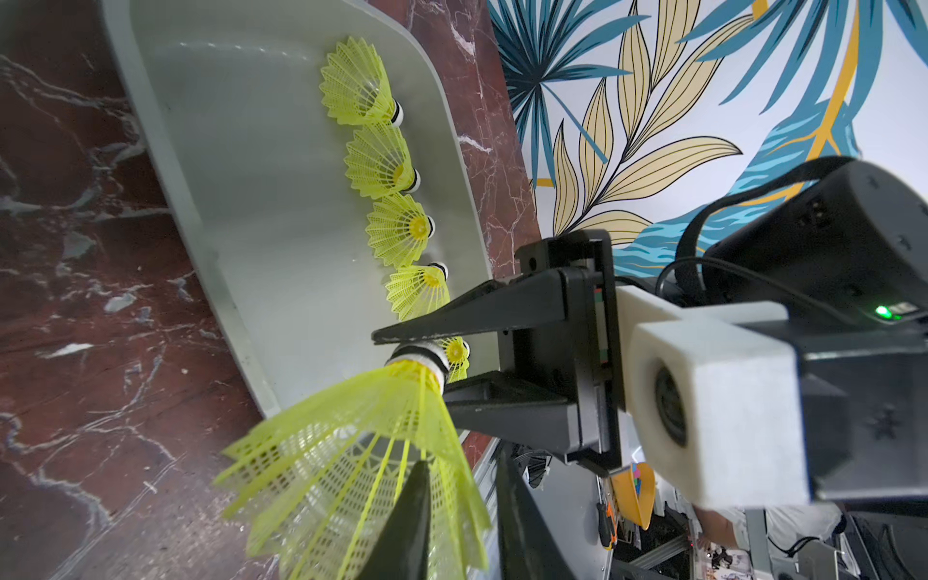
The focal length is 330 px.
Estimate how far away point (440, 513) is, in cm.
8.9
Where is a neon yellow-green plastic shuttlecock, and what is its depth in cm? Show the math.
Pixel: (417, 286)
Edge pixels: (388, 296), (447, 287)
Apparent size = √((447 − 388)² + (296 − 287)²) = 60 px
Actual size ≈ 6.3 cm
Depth = focal length × actual size ÷ apparent size = 330 × 6.3 ÷ 60 = 34.6 cm
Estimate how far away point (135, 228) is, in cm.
18.4
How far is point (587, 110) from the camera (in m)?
0.61
